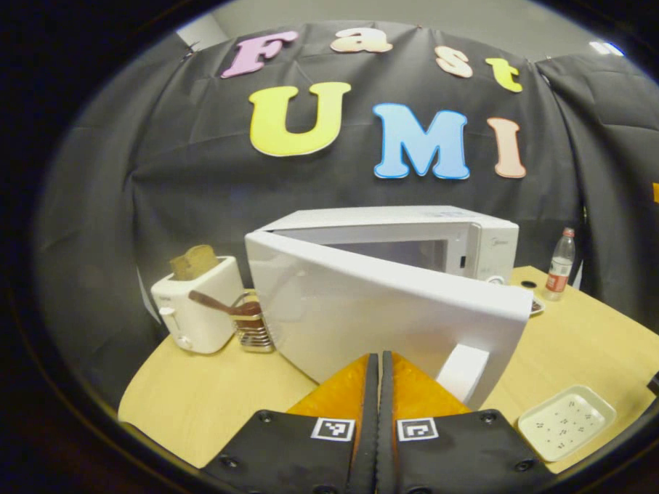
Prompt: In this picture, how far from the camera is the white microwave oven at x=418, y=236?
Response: 34.4 cm.

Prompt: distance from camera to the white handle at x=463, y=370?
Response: 9.5 cm.

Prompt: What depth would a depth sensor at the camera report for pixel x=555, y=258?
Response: 40.7 cm.

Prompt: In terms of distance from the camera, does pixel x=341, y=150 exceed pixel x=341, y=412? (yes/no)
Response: Yes.

